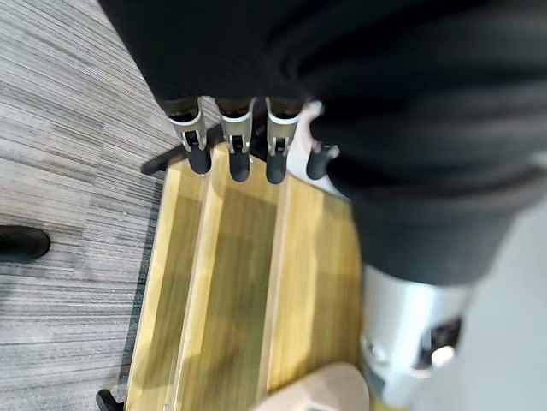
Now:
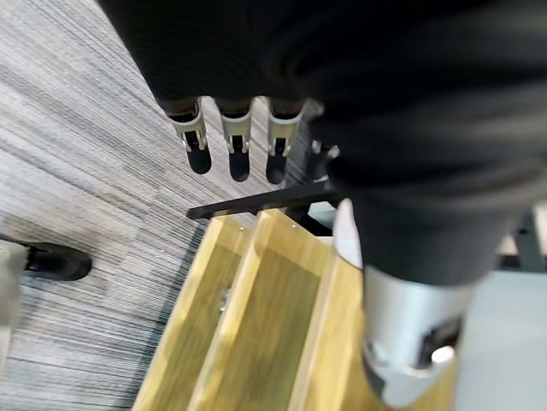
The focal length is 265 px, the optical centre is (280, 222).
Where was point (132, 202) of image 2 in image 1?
[74, 166]
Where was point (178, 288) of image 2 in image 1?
[150, 248]
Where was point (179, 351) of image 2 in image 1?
[166, 304]
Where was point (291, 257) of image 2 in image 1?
[256, 193]
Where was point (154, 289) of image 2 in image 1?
[126, 253]
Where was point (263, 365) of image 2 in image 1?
[246, 299]
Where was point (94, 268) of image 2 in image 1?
[54, 243]
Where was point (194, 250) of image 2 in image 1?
[157, 206]
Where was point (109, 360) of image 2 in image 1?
[98, 327]
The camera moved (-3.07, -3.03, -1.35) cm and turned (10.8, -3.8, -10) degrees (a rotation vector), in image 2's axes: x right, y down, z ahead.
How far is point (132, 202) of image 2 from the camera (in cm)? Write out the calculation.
Same point in image 1: (74, 166)
Lens distortion: small
With the camera's turn undone = (74, 166) rotated by (-10.8, 3.8, 10) degrees = (114, 187)
Parallax in x = 114 - 132 = -18 px
Pixels from centre = 114 - 280 = -166 px
Depth = (focal length * move right - pixels from centre * move ahead) / parallax = (265 * (-3.07) - (-166) * (-1.35)) / (-18) = (-813.55 - 224.1) / (-18) = -1037.65 / (-18) = 57.6 cm
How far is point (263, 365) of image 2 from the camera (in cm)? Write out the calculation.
Same point in image 1: (246, 299)
Lens distortion: small
With the camera's turn undone = (246, 299) rotated by (-10.8, 3.8, 10) degrees = (244, 350)
Parallax in x = 244 - 263 = -19 px
Pixels from centre = 244 - 280 = -36 px
Depth = (focal length * move right - pixels from centre * move ahead) / parallax = (265 * (-3.07) - (-36) * (-1.35)) / (-19) = (-813.55 - 48.6) / (-19) = -862.15 / (-19) = 45.4 cm
